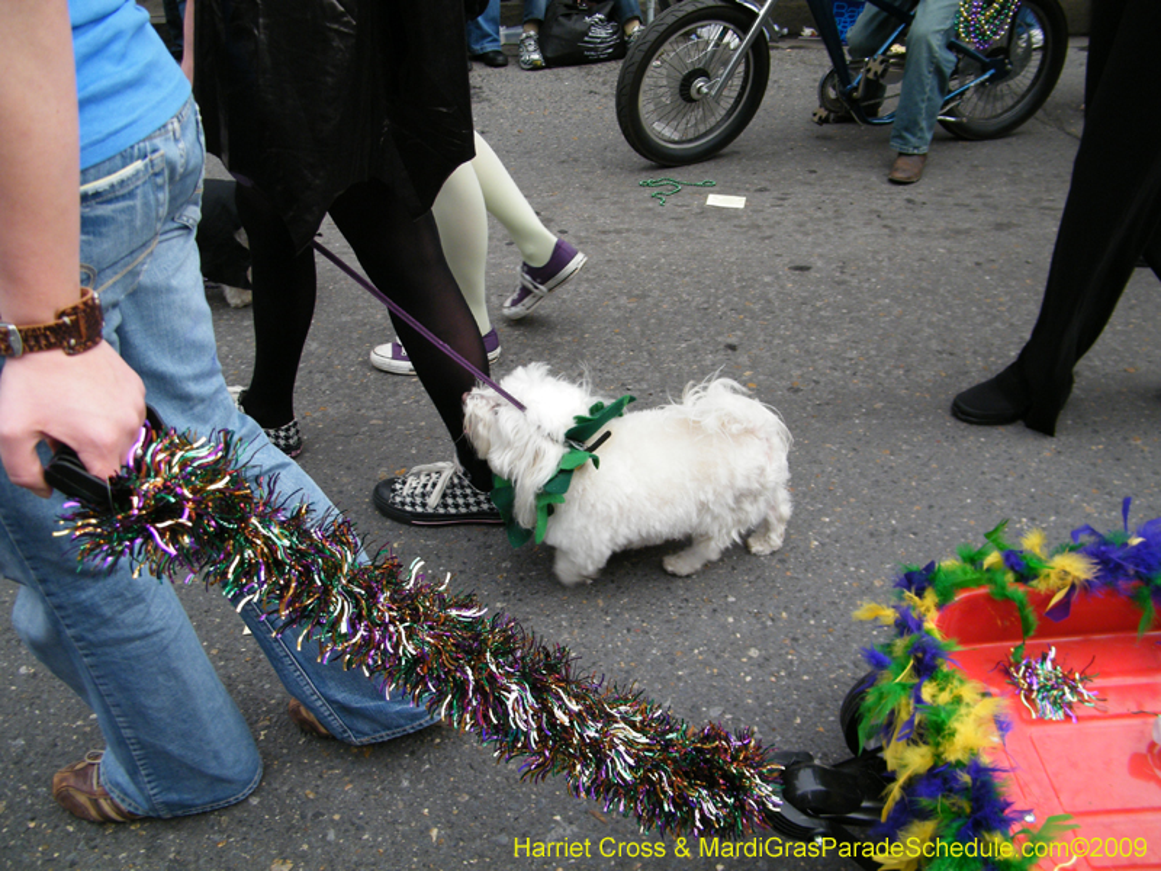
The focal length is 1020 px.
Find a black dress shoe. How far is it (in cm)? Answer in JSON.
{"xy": [994, 401], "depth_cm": 204.6}
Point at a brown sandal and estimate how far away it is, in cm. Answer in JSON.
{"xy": [87, 793], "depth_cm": 135.1}
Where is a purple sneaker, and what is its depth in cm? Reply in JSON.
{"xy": [404, 365], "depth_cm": 224.6}
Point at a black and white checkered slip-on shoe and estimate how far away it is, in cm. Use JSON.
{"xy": [434, 498], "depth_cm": 183.2}
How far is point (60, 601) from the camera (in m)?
1.12
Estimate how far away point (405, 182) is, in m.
1.41
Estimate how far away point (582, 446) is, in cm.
153.7
